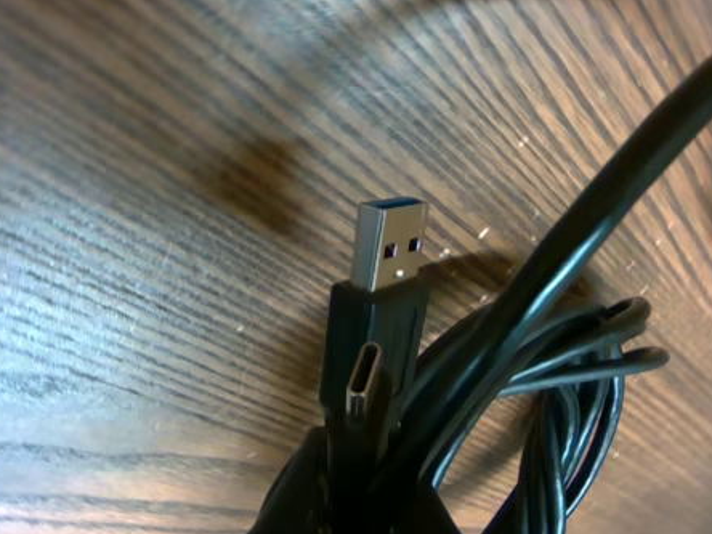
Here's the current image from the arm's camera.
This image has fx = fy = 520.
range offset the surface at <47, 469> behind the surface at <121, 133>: 3.0 cm.
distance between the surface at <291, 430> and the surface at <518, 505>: 7.1 cm.
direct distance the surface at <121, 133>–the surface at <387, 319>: 5.7 cm.
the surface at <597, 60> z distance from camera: 11.3 cm.
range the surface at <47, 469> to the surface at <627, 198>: 13.4 cm.
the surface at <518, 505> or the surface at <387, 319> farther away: The surface at <518, 505>.
